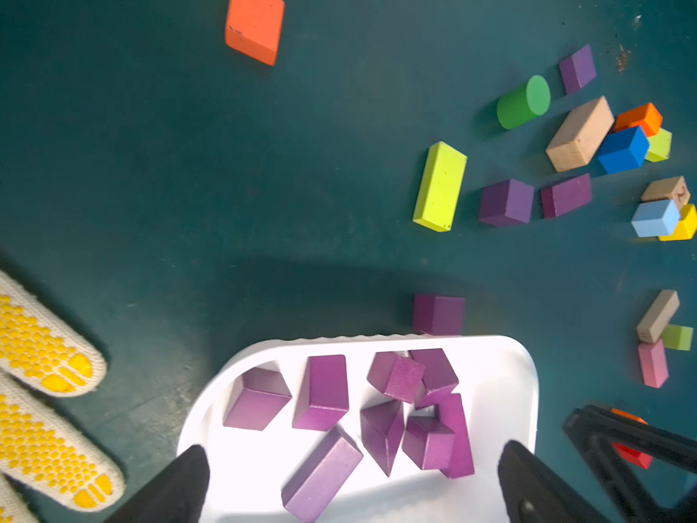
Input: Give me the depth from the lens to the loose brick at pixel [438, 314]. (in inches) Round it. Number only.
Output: 9
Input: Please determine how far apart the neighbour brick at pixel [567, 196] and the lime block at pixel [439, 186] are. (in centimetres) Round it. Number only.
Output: 16
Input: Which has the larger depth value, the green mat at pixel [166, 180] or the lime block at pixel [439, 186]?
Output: lime block
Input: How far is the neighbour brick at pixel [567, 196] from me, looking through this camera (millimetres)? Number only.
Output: 296
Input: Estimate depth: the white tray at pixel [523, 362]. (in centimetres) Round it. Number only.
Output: 21
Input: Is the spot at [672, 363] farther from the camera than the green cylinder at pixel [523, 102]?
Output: yes
